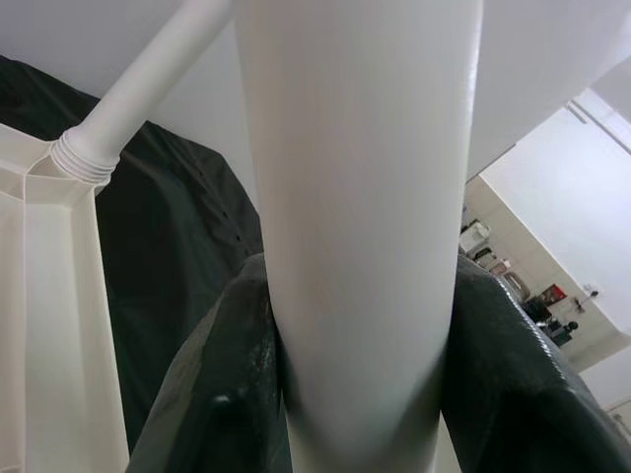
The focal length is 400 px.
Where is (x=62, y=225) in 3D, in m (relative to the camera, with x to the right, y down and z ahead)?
(-0.204, -0.009, 0.319)

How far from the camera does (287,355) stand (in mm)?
68

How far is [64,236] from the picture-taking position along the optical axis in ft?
1.028

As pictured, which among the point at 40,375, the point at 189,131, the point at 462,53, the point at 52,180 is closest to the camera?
the point at 462,53

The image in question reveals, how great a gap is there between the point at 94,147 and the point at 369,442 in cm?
34.5

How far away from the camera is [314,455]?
74 mm

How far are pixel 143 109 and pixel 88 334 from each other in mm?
179

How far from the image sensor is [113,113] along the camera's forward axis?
31.7 cm

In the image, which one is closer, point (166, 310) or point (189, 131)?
point (166, 310)

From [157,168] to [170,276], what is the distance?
0.189 metres

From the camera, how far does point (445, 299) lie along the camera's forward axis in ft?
0.206

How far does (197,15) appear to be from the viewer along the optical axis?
11.36 inches

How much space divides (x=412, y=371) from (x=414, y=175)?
0.031m

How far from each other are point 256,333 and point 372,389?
0.80 inches

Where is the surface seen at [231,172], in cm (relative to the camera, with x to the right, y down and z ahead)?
(-15.4, -11.2, 71.3)

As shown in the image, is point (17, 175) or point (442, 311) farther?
point (17, 175)

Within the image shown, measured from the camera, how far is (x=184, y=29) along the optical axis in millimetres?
293

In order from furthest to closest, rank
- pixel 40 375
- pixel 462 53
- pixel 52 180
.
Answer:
pixel 52 180, pixel 40 375, pixel 462 53

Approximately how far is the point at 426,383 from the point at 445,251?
0.023 m

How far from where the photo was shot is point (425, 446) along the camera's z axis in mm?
74

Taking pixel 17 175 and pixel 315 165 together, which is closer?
pixel 315 165

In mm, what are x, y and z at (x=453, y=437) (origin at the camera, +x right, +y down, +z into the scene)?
(22, 34, 67)

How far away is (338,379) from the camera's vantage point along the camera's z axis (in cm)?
6.4
